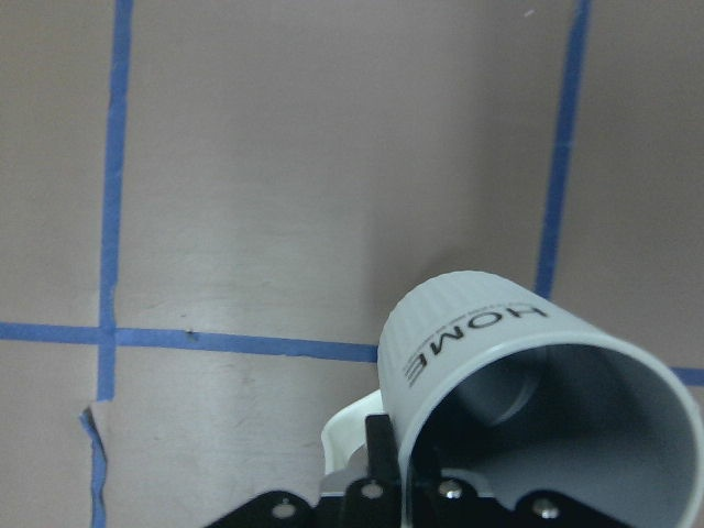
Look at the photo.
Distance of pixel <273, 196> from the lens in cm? about 30 centimeters
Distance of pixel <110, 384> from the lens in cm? about 30 centimeters
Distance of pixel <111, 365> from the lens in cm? about 30 centimeters
